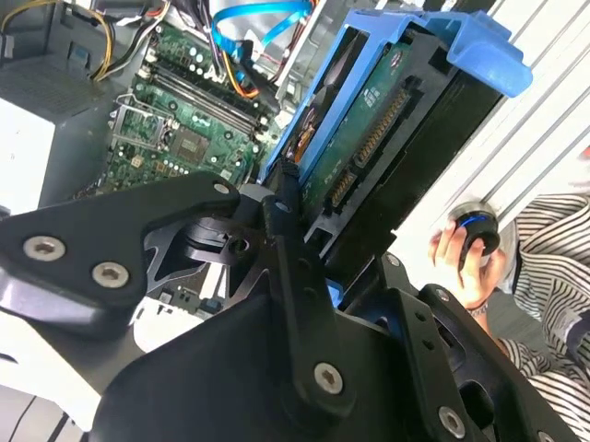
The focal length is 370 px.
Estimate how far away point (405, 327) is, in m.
0.09
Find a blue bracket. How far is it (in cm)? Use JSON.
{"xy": [480, 50], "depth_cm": 9.2}
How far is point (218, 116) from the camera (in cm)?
44.4
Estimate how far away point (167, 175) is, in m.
0.49
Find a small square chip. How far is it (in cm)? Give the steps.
Position in the image: (189, 145)
Edges: (174, 138), (205, 152)
Apparent size = sqrt((205 - 174)**2 + (152 - 138)**2) = 34 px
Real size ~ 4.2 cm
Distance from the camera = focal length * real size / apparent size = 370 * 4.2 / 34 = 45.7 cm
